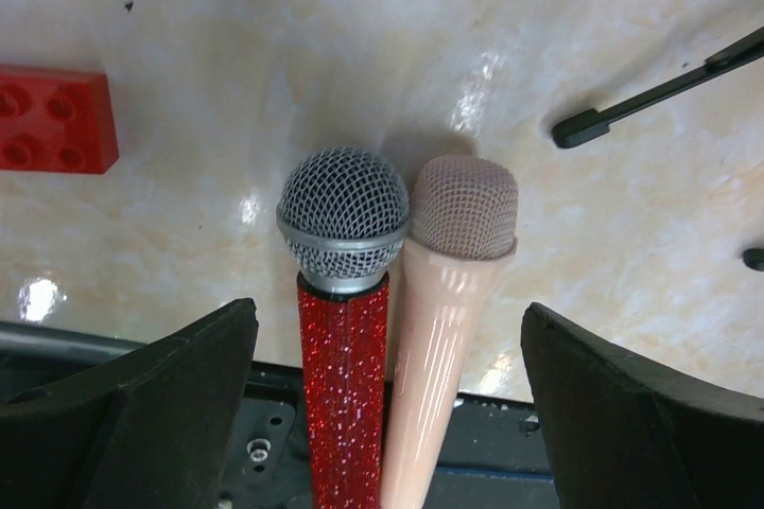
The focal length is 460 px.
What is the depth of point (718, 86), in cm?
20.9
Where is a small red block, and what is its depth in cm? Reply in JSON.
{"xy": [15, 117], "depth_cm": 14.4}
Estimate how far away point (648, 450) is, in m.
0.076
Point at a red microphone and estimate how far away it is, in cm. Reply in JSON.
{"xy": [344, 222], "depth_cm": 15.6}
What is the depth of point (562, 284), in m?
0.253
